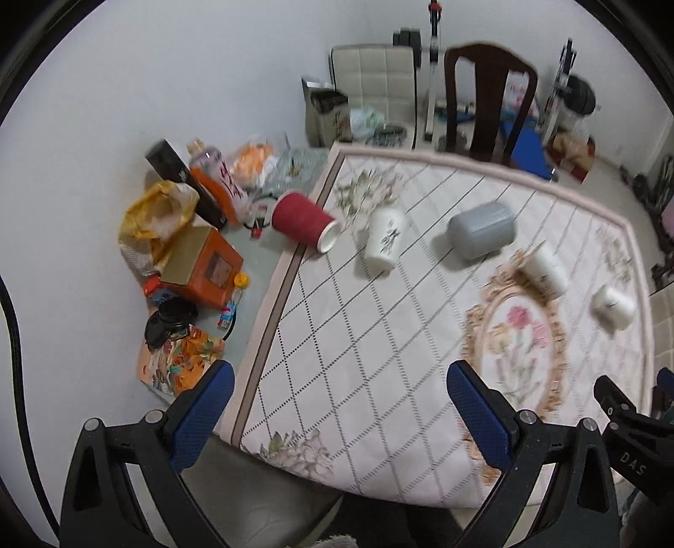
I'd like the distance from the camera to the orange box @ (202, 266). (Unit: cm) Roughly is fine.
Approximately 39 cm.
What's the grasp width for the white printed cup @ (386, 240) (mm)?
Approximately 55 mm.
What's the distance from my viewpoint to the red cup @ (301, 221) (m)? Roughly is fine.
Approximately 0.43 m.
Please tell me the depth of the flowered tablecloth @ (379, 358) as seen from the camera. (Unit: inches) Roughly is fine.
Approximately 15 in.
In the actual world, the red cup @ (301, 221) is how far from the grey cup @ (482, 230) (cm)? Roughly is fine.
Approximately 30 cm.
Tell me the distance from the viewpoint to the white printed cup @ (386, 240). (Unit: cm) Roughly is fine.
Approximately 40 cm.
